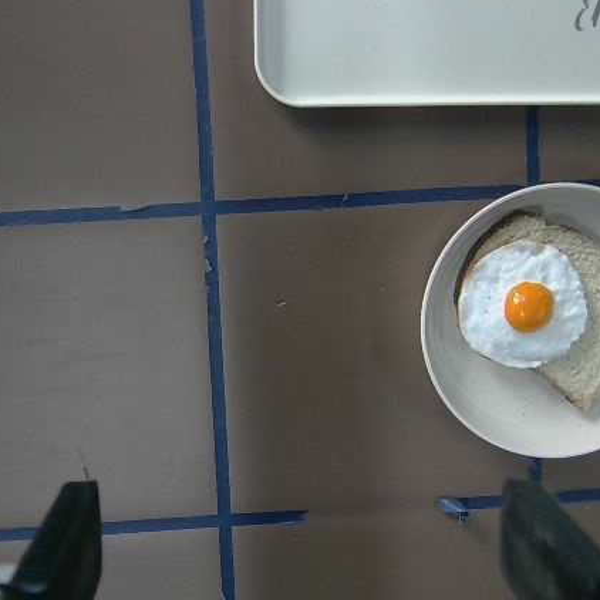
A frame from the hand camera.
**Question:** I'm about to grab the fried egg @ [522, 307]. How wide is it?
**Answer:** 9.1cm.

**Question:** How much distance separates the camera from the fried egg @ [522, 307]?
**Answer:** 45.7cm.

